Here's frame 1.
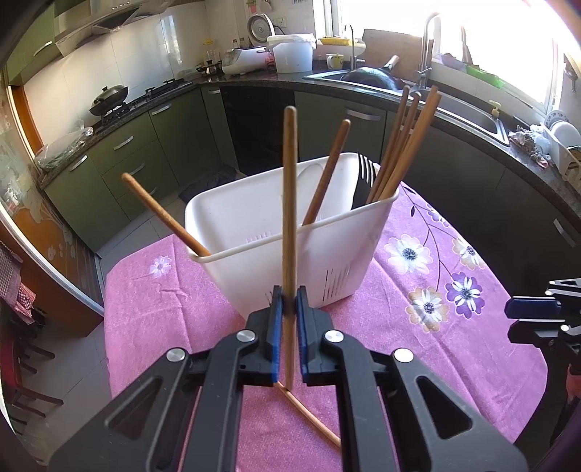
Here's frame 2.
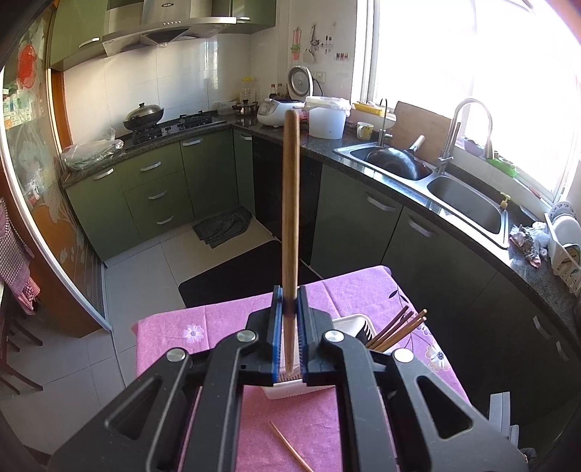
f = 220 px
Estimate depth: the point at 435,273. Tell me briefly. The camera is 65.7 centimeters from the point at 435,273.
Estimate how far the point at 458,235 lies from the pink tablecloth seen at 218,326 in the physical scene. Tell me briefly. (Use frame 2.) Looks like 69.5 centimeters.
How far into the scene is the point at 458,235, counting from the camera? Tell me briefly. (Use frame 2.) Roughly 53.6 centimeters from the viewpoint.
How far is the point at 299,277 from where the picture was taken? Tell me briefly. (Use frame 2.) The depth is 133.5 centimeters.
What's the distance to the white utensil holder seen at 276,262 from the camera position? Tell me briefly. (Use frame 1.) 14.2 centimeters or so.
